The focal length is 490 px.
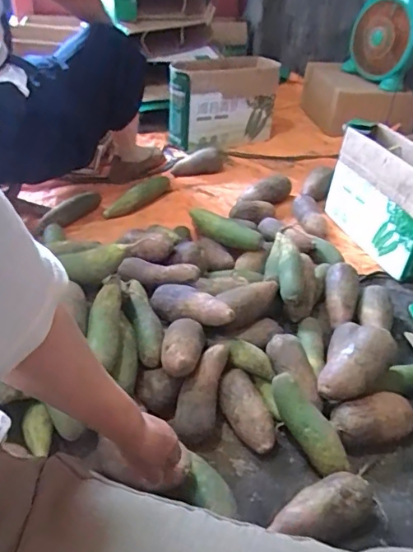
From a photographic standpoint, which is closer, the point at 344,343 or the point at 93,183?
the point at 344,343

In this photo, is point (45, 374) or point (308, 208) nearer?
point (45, 374)

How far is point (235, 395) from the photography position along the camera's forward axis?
0.818m

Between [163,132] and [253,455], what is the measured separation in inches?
41.53

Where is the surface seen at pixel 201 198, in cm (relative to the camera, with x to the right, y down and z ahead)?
(-1.5, -22.3, 140.0)

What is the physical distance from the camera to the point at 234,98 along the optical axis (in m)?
1.459

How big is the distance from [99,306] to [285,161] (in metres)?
0.945

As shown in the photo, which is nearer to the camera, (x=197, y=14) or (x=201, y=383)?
(x=201, y=383)

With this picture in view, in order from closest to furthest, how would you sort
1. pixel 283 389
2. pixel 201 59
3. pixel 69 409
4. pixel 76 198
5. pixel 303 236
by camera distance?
pixel 69 409
pixel 283 389
pixel 303 236
pixel 76 198
pixel 201 59

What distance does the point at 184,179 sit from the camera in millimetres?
1448

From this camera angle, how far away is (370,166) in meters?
1.160

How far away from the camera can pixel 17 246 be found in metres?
0.315

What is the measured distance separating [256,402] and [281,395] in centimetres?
4.3

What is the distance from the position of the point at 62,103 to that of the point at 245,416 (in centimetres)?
88.9

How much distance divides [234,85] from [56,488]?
1.302 metres

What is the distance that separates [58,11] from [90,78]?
605 millimetres

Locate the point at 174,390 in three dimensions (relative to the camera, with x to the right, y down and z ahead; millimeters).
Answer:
(-54, 191, 834)

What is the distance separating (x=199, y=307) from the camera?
0.877m

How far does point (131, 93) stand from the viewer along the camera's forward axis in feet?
3.917

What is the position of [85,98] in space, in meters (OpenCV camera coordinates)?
(-0.301, -0.443, 1.216)

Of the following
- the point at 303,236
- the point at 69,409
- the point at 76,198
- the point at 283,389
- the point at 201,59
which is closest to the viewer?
the point at 69,409

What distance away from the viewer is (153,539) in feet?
0.990

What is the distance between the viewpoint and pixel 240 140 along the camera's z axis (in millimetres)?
1598
